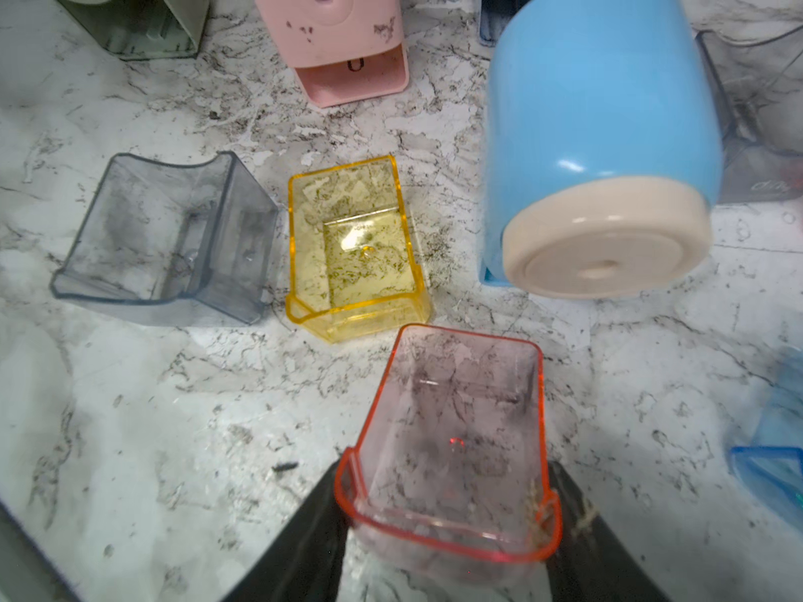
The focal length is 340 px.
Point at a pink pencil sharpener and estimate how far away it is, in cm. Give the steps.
Pixel: (340, 44)
Opposite edges: (279, 53), (405, 53)
Span in pixels = 405 - 279 = 126 px
Actual span: about 5.8 cm
Distance = focal length * actual span / span in pixels = 340 * 5.8 / 126 = 15.7 cm
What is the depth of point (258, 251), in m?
0.15
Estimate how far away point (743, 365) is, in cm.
13.4
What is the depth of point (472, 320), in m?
0.14
